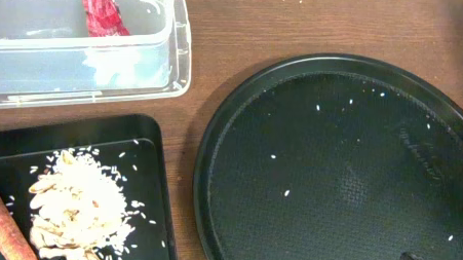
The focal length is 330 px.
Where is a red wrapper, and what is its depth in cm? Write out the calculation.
Pixel: (103, 20)
Endpoints: (86, 17), (118, 10)
Apparent size = √((118 − 86)² + (17 − 10)²) = 33 px
Physical size ≈ 4.1 cm
Depth = focal length × physical size / apparent size = 330 × 4.1 / 33 = 41.0 cm
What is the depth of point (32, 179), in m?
0.349
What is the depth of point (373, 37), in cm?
48.5
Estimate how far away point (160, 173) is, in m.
0.363
